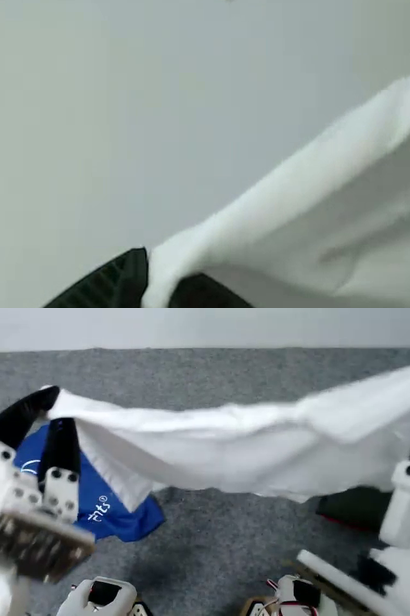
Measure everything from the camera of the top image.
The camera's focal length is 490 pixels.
1. Estimate how far from the lens point [227, 65] is. No need to be exact.
~51 centimeters
2. Along the viewing direction, how far away is point [223, 21]? No need to be exact.
~49 centimeters
3. Along the viewing direction, how far away is point [220, 10]? No need to be exact.
~49 centimeters
4. What distance is point [111, 108] from the camera at? No need to be exact.
~49 centimeters
5. Is point [258, 130] out past 75 centimeters from the camera?
no
6. the depth at point [335, 39]? No need to be exact.
~52 centimeters
